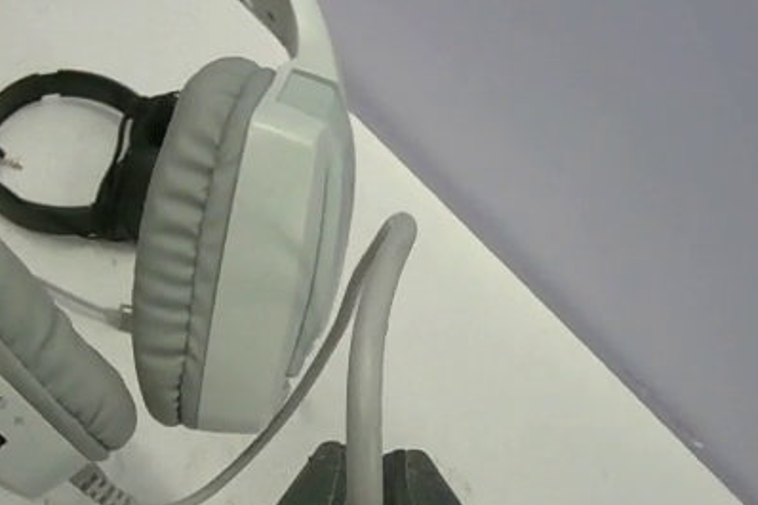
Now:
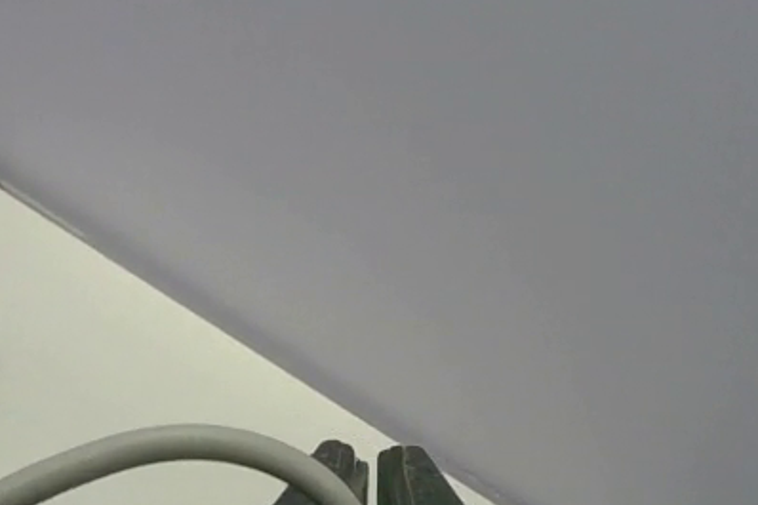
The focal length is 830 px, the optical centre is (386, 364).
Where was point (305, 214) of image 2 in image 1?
[552, 106]
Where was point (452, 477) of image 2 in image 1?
[624, 385]
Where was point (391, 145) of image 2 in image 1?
[663, 62]
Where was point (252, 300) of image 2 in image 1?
[472, 173]
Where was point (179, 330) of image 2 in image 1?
[398, 188]
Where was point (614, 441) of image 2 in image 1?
out of view
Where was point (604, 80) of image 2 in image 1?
out of view
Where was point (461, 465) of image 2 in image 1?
[636, 377]
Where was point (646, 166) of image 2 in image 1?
out of view
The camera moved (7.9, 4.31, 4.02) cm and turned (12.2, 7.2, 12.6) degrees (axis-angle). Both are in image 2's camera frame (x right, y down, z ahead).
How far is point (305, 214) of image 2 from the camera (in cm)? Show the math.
In image 1: (552, 106)
Lens distortion: small
Corrected for the turn = (552, 106) rotated by (-12.2, -7.2, -12.6) degrees = (403, 275)
Disparity in x = 403 - 305 = 98 px
Pixels from centre = 403 - 386 = 17 px
Depth = (focal length × move right - pixels from centre × move ahead) / disparity = (830 × 7.9 - 17 × 4.02) / 98 = (6557 - 68.34) / 98 = 6488.66 / 98 = 66.2 cm
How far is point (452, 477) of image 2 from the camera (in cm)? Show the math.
In image 1: (624, 385)
Lens distortion: small
Corrected for the turn = (624, 385) rotated by (-12.2, -7.2, -12.6) degrees = (537, 520)
Disparity in x = 537 - 452 = 85 px
Pixels from centre = 537 - 386 = 151 px
Depth = (focal length × move right - pixels from centre × move ahead) / disparity = (830 × 7.9 - 151 × 4.02) / 85 = (6557 - 607.02) / 85 = 5949.98 / 85 = 70.0 cm
